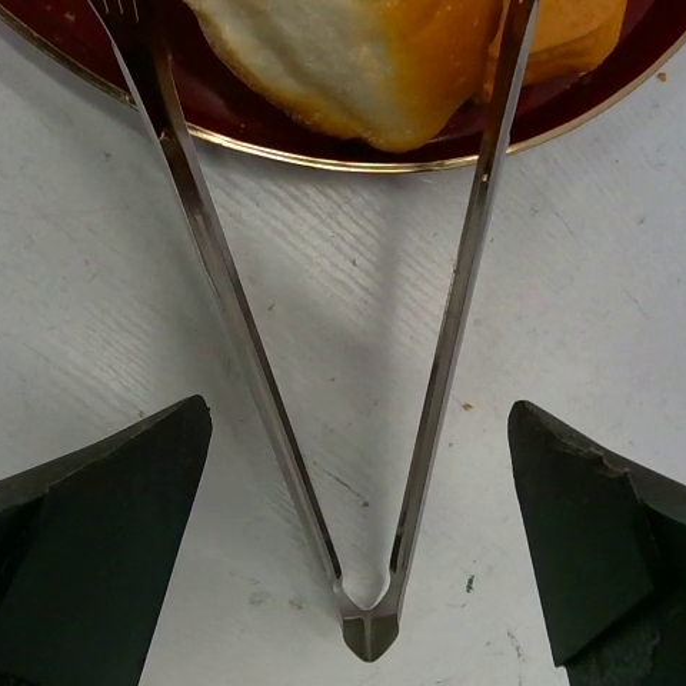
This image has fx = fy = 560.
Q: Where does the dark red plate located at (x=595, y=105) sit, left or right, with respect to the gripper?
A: Going by the photo, right.
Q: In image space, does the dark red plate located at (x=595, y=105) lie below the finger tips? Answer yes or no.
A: No.
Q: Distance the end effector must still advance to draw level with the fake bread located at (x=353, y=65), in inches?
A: Roughly 2.1 in.
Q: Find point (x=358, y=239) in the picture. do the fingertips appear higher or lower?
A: In the picture, the fingertips appear lower than point (x=358, y=239).
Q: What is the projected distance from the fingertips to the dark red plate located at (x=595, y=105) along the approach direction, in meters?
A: About 0.099 m.
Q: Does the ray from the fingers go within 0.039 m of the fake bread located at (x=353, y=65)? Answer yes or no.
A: No
